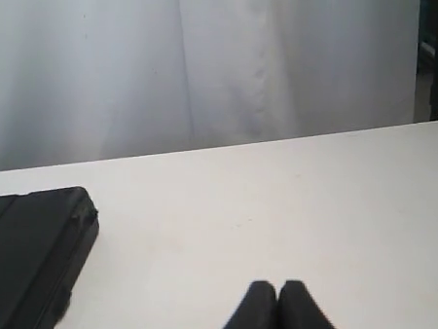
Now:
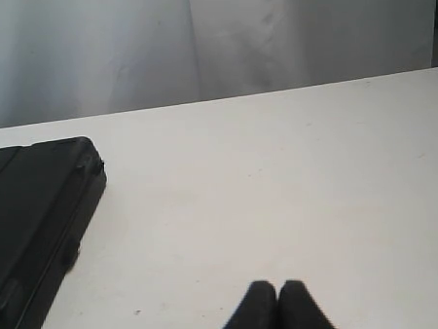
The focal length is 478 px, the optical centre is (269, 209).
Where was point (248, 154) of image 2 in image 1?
[238, 204]
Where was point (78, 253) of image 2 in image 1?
[68, 304]
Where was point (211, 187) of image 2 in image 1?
[202, 236]
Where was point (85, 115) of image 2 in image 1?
[78, 159]
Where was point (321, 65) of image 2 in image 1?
[309, 116]
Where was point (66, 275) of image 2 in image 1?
[56, 327]
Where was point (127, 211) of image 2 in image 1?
[119, 260]
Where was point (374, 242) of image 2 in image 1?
[359, 296]
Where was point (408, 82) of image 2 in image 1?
[391, 137]
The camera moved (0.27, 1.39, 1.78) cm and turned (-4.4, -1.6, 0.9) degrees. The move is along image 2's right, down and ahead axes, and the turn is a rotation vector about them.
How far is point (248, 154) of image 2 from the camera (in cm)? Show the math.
Same point in image 1: (238, 204)
Lens distortion: small
Without the rotation = (238, 204) rotated by (4.4, 1.6, -0.9) degrees = (251, 168)
Shift in y = 168 - 154 = 14 px
Pixels from centre = 168 - 209 = -41 px
Depth = (focal length * move down - pixels from centre * move ahead) / shift = (478 * 1.39 - (-41) * 1.78) / 14 = (664.42 - (-72.98)) / 14 = 737.4 / 14 = 52.7 cm
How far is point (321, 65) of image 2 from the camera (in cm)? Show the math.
Same point in image 1: (309, 116)
Lens distortion: small
Without the rotation = (309, 116) rotated by (4.4, 1.6, -0.9) degrees = (322, 76)
Shift in y = 76 - 65 = 11 px
Pixels from centre = 76 - 209 = -133 px
Depth = (focal length * move down - pixels from centre * move ahead) / shift = (478 * 1.39 - (-133) * 1.78) / 11 = (664.42 - (-236.74)) / 11 = 901.16 / 11 = 81.9 cm
